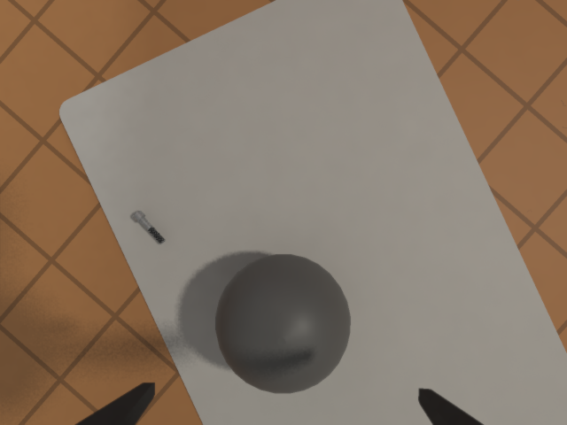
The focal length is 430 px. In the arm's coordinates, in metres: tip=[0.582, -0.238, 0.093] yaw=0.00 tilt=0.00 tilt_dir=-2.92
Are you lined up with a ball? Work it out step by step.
Ball: pixel (283, 323)
Spot straight below the gripper: (287, 342)
Error right in the picture ≈ -0.002 m
Error up in the picture ≈ 0.008 m
Picture right, in the arm's axes = (cos(yaw), sin(yaw)) = (cos(0.00), sin(0.00)) = (1.000, 0.000)
Picture up, in the arm's axes = (-sin(yaw), cos(yaw)) = (0.000, 1.000)
Move = error right × picture right + error up × picture up = -0.002 × (1.000, 0.000) + 0.008 × (0.000, 1.000) = (-0.002, 0.008) m
Target = tip + move = (0.582, -0.238) + (-0.002, 0.008) = (0.580, -0.230) m
Distance to move = √((-0.002)² + 0.008²) = 0.008 m
Lined up (within 0.02 m)? 0.008 < 0.02, so yes
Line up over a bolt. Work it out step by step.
Bolt: pixel (148, 226)
Spot straight below the gripper: (287, 342)
Error right in the picture ≈ -0.080 m
Error up in the picture ≈ 0.045 m
Picture right, in the arm's axes = (cos(yaw), sin(yaw)) = (cos(0.00), sin(0.00)) = (1.000, 0.000)
Picture up, in the arm's axes = (-sin(yaw), cos(yaw)) = (0.000, 1.000)
Move = error right × picture right + error up × picture up = -0.080 × (1.000, 0.000) + 0.045 × (0.000, 1.000) = (-0.080, 0.045) m
Target = tip + move = (0.582, -0.238) + (-0.080, 0.045) = (0.502, -0.193) m
Distance to move = √((-0.080)² + 0.045²) = 0.092 m
Lined up before moving (within 0.02 m)? 0.092 ≥ 0.02, so no
